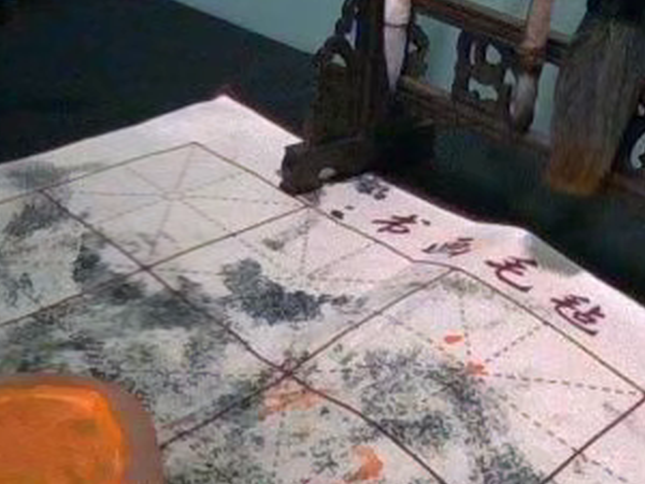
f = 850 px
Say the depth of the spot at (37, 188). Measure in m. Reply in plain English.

The spot at (37, 188) is at a depth of 0.451 meters.

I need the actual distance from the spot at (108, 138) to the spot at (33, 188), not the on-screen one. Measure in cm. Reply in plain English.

Straight-line distance, the spot at (108, 138) to the spot at (33, 188): 6.7 centimeters.

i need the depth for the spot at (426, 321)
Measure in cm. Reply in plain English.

The z-distance from the camera to the spot at (426, 321) is 34.3 centimeters.

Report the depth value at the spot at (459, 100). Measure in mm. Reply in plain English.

The spot at (459, 100) has a depth from the camera of 410 millimeters.

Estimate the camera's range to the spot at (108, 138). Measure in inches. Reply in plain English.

The z-distance from the camera to the spot at (108, 138) is 19.8 inches.

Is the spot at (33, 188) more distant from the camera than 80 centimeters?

no

